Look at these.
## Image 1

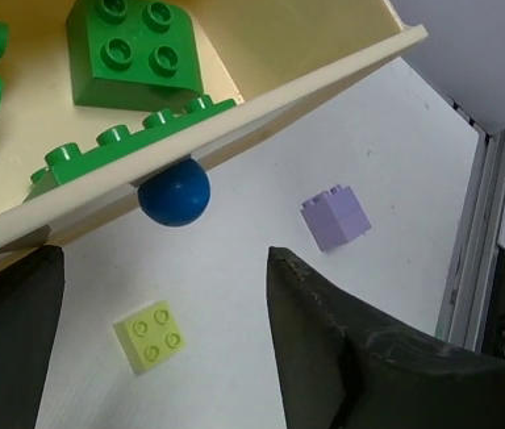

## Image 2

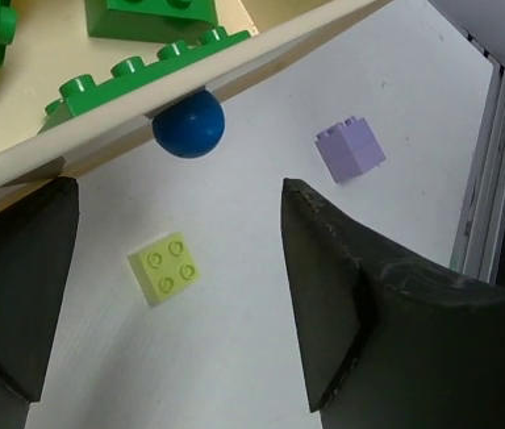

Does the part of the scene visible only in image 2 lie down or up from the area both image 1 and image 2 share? down
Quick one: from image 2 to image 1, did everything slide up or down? down
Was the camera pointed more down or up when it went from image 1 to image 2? down
